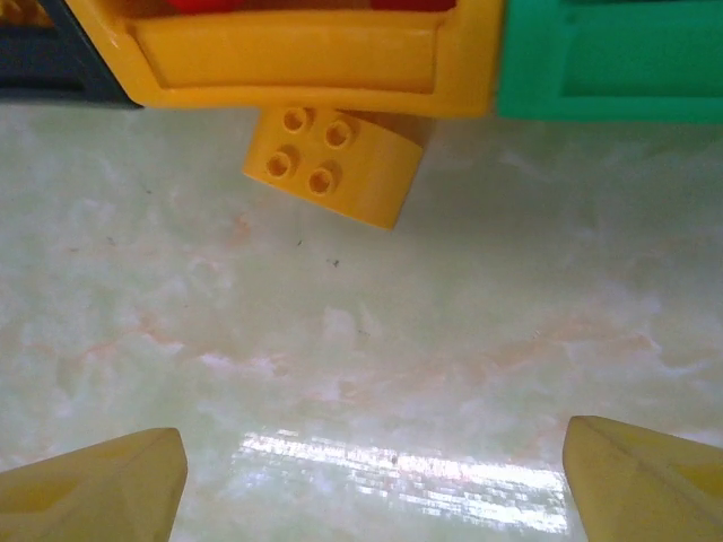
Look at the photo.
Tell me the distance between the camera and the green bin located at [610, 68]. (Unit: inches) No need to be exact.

Approximately 4 inches.

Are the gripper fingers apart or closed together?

Apart

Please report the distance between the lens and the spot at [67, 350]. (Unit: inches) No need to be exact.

Approximately 8 inches.

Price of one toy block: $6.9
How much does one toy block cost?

$6.9

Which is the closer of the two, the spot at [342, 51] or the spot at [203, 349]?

The spot at [342, 51].

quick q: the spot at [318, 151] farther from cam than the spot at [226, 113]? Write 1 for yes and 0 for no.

0

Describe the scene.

A yellow toy block with four studs lies on a glossy, pale green marbled surface. Along the top edge are parts of a black, a yellow and a green plastic bin, and some red can be seen inside the yellow one. Two yellowish gripper fingers reach in from the bottom corners.

